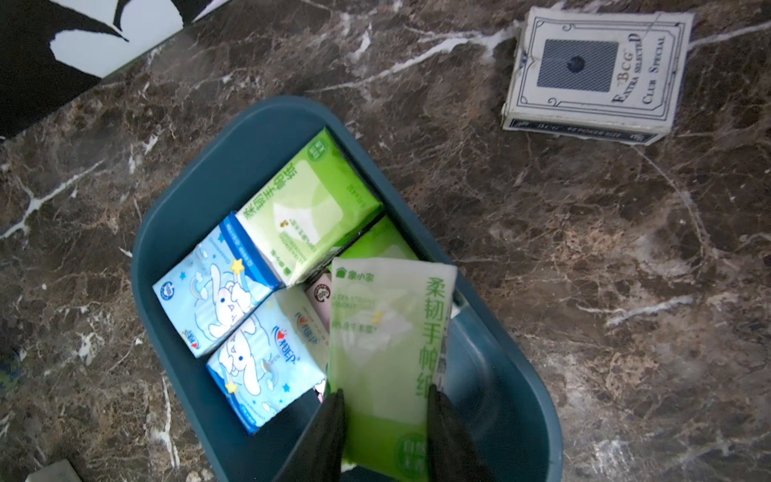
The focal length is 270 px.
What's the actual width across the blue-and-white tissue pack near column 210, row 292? 2.8 inches
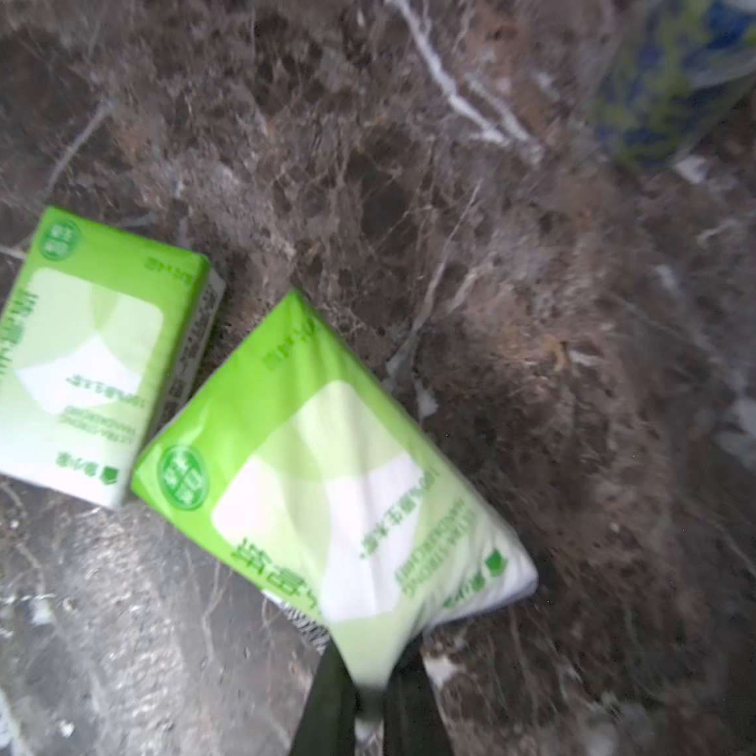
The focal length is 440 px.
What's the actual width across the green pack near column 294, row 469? 1.7 inches
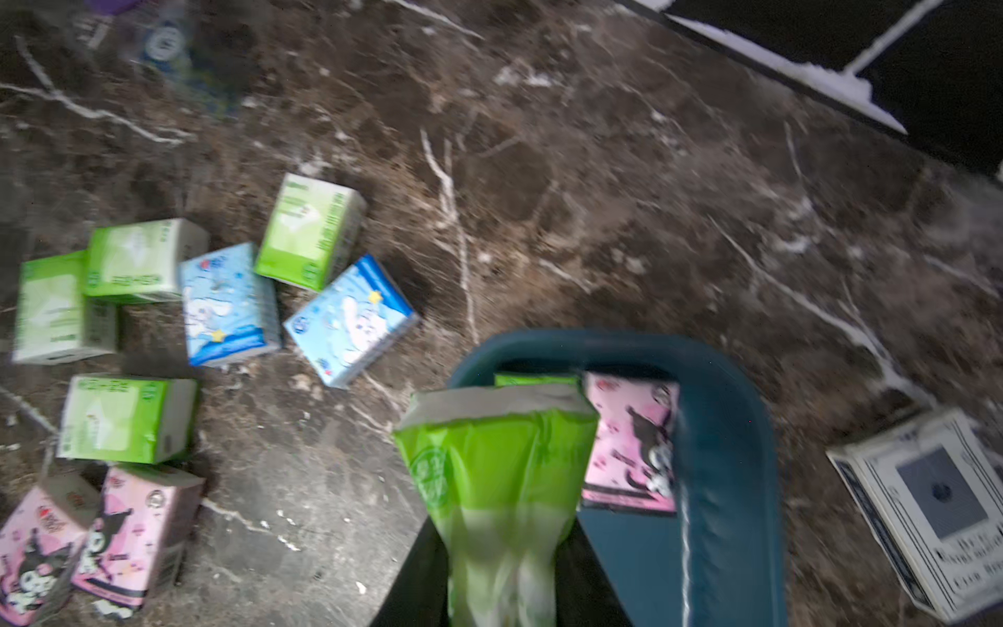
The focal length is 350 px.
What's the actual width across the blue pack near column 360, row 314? 2.8 inches
